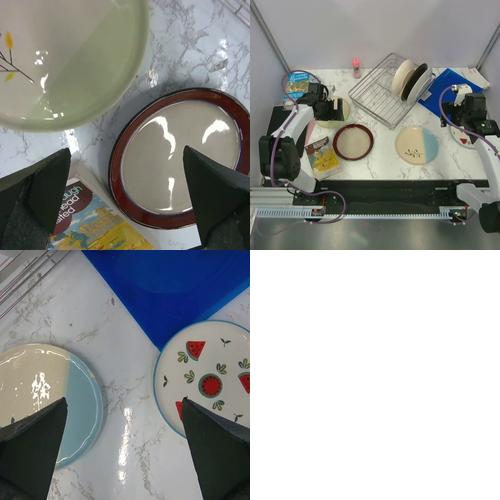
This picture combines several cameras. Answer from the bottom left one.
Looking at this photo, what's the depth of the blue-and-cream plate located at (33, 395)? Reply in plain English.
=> I'd estimate 33.7 cm.
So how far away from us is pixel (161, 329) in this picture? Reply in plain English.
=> 34.4 cm.
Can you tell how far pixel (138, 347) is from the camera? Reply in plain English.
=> Maybe 34.6 cm.
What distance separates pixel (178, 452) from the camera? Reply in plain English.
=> Its depth is about 34.8 cm.
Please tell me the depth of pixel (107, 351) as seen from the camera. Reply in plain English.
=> Somewhere near 34.3 cm.
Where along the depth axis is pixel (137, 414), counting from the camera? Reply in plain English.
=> I'd estimate 34.5 cm.
